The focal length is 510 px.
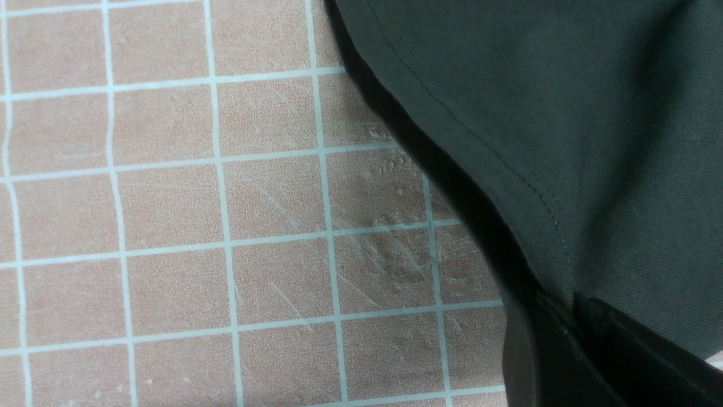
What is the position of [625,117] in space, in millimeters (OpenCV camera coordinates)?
(123, -43, 239)

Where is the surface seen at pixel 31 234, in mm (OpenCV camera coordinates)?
(-155, 12, 240)

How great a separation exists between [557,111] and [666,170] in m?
0.054

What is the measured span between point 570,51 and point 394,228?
118 mm

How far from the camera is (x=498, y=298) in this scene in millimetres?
243

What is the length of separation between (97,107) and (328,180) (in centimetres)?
11.5

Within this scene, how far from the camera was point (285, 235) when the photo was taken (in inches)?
9.55

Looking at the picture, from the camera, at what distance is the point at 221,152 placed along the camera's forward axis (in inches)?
9.60

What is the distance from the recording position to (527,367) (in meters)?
0.100

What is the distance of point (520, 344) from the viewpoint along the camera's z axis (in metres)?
0.107

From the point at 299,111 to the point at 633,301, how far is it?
0.566 feet

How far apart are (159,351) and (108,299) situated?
34 millimetres

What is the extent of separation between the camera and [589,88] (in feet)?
0.794

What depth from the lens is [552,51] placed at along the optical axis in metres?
0.243

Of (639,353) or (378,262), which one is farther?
(378,262)

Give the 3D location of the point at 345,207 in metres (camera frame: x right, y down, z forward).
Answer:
(-0.008, -0.001, 0.244)

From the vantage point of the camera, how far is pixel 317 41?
0.812 feet

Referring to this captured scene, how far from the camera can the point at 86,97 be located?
244 millimetres

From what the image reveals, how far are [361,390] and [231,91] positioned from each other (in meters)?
0.155

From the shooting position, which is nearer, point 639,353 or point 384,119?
point 639,353
